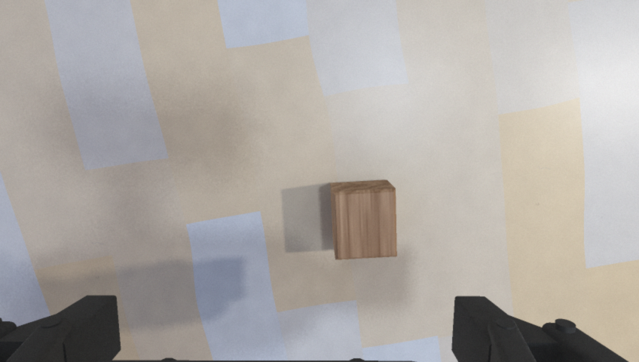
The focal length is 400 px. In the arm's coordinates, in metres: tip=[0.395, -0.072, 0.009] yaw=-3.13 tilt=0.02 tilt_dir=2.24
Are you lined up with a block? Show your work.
Block: at (364, 219)
Going straight down, the gripper lands at: (296, 240)
Error right in the picture ≈ 0.030 m
Error up in the picture ≈ 0.018 m
Picture right, in the arm's axes = (cos(yaw), sin(yaw)) = (cos(-3.13), sin(-3.13)) = (-1.000, -0.012)
Picture up, in the arm's axes = (-sin(yaw), cos(yaw)) = (0.012, -1.000)
Move = error right × picture right + error up × picture up = 0.030 × (-1.000, -0.012) + 0.018 × (0.012, -1.000) = (-0.030, -0.018) m
Goal = tip + move = (0.395, -0.072) + (-0.030, -0.018) = (0.365, -0.090) m
Length of the move = √((-0.030)² + (-0.018)²) = 0.035 m
Lined up (within 0.02 m)? 0.035 ≥ 0.02, so no
